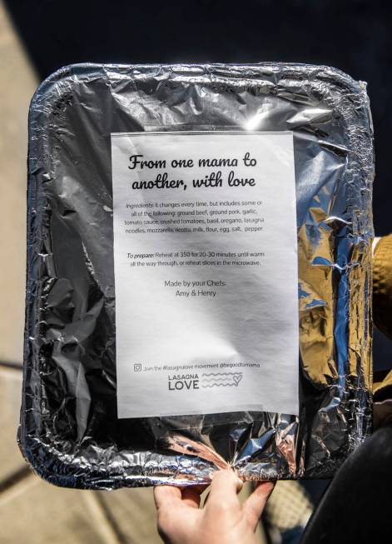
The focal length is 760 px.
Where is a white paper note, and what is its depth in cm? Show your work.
Location: (204, 274)
Edge pixels: (201, 134), (209, 411)
Size in pixels = √((209 - 201)² + (411 - 134)²) = 277 px
Real size ≈ 21.2 cm
Distance from the camera = focal length · real size / size in pixels = 760 · 21.2 / 277 = 58.2 cm
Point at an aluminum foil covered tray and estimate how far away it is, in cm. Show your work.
Location: (88, 267)
Edge pixels: (158, 483), (225, 67)
Size in pixels = √((225 - 158)² + (483 - 67)²) = 421 px
Real size ≈ 32.6 cm
Distance from the camera = focal length · real size / size in pixels = 760 · 32.6 / 421 = 58.9 cm
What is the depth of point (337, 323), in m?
0.587
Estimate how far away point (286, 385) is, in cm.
58.3
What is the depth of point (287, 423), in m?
0.588
